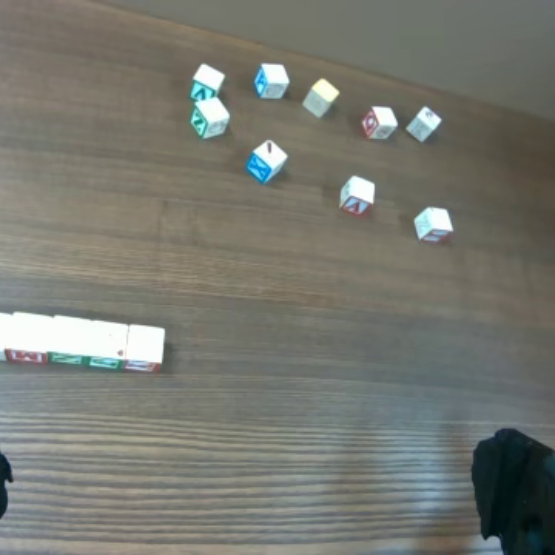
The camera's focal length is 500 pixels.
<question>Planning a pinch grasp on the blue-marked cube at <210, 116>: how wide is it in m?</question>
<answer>0.041 m</answer>
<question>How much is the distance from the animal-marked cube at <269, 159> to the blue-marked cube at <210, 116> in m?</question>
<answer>0.080 m</answer>
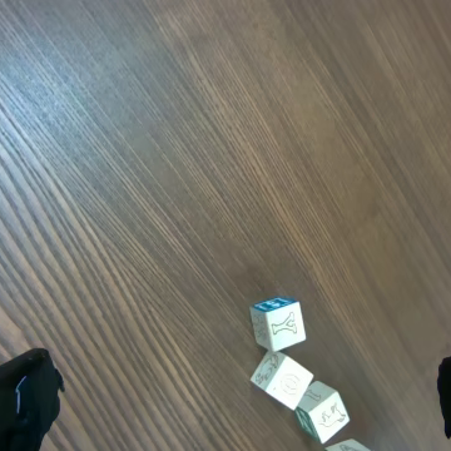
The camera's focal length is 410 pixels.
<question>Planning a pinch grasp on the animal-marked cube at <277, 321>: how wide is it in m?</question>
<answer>0.038 m</answer>
